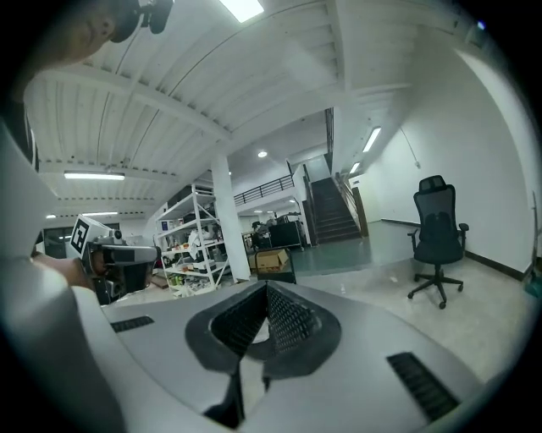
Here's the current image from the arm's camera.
The picture puts the point at (311,274) at a depth of 1.74 meters.
Between the point at (353,218) and the point at (370,288), the object deeper in the scene is the point at (353,218).
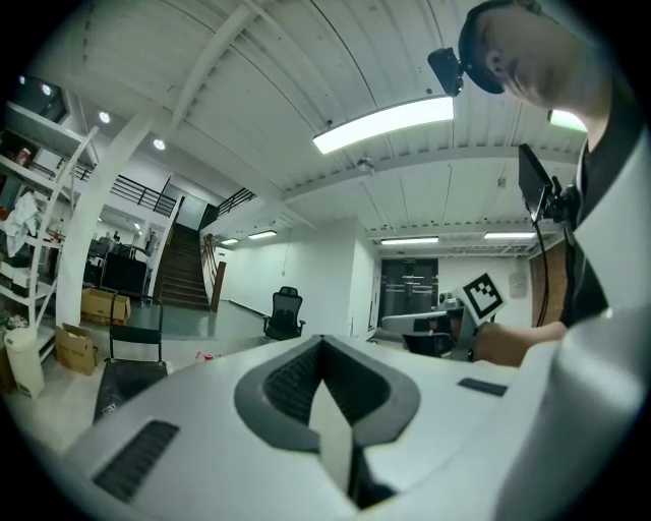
The picture puts the point at (318,288) at a depth of 3.29 meters.
Between the point at (243,162) and the point at (201,138), the object deeper in the scene is the point at (243,162).
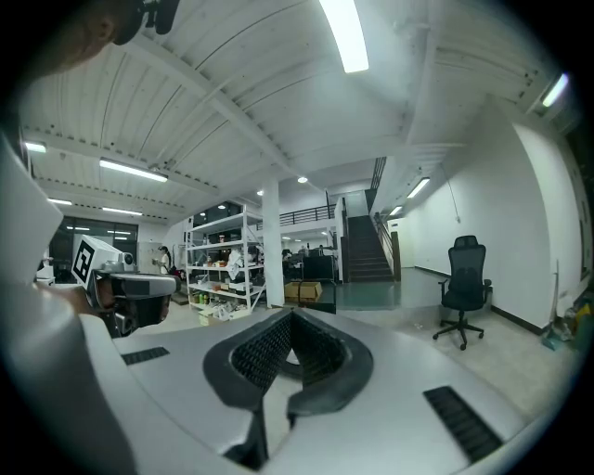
The picture puts the point at (398,199) at a depth of 4.26 meters.
Between the point at (376,124) and the point at (365,267), the object deeper in the scene is the point at (365,267).
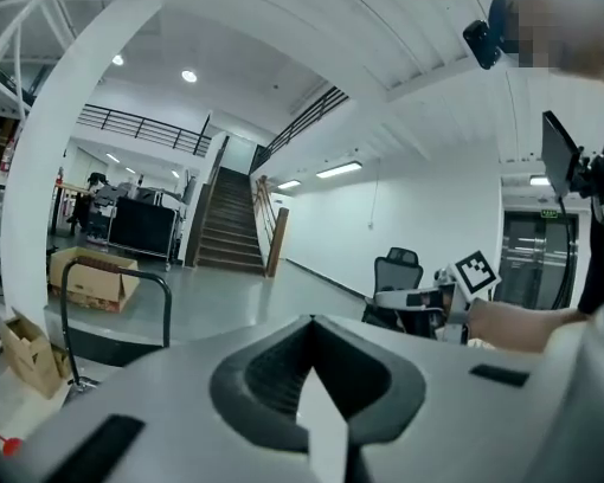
The picture puts the point at (241,284) at a depth of 2.47 meters.
Between the point at (441,223) and the point at (358,149), the object deeper in the scene is the point at (358,149).
